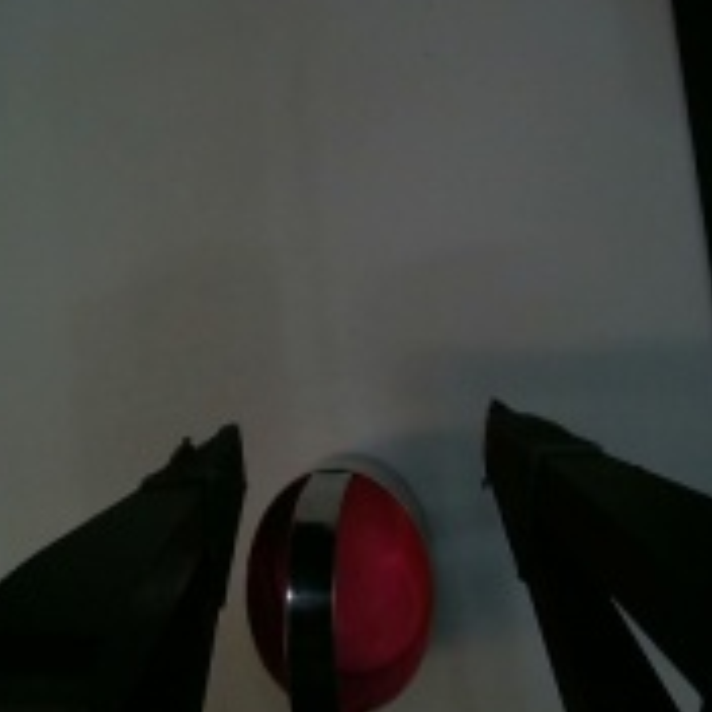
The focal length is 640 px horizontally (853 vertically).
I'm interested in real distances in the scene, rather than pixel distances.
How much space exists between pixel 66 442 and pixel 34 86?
9.1 cm

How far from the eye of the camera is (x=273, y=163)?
0.199m

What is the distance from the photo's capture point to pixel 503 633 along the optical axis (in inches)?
7.34

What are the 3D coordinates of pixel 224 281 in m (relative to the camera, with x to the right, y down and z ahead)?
(-0.042, -0.018, 0.200)

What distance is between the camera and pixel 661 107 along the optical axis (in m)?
0.185

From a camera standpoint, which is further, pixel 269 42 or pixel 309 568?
pixel 269 42

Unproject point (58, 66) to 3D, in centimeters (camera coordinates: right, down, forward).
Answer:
(-10.0, -7.3, 21.0)

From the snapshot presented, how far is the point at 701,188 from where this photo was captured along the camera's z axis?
0.602ft

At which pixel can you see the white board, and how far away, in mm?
(260, 143), 200 mm

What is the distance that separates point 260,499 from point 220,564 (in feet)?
0.233

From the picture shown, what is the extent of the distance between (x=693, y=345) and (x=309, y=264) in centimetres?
11.2

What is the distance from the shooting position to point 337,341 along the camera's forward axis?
7.68 inches

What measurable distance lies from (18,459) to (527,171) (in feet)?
0.587

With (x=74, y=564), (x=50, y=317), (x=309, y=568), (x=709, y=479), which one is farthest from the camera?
(x=50, y=317)

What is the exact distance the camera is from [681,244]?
0.183 meters

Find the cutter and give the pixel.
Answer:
[341,612]

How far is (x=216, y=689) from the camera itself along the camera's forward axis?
197 millimetres

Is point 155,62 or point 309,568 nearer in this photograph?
point 309,568

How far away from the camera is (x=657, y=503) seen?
96 mm
